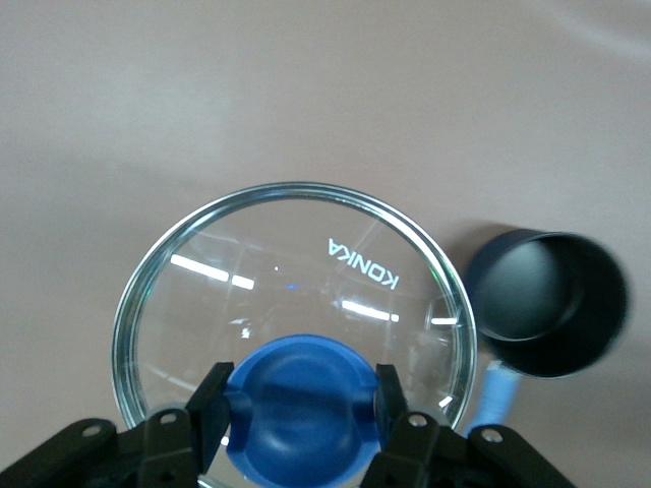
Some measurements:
- Can you tell how far the surface at <592, 125> is from the camera? Round it. Spell it out.
- forty-eight centimetres
- Tell me the distance from the viewpoint to the surface at <216, 232>. Round it. Spell it out.
- forty-four centimetres
- How far from the surface at <216, 232> is the surface at <580, 361>? Round it. Spell it out.
- forty-four centimetres
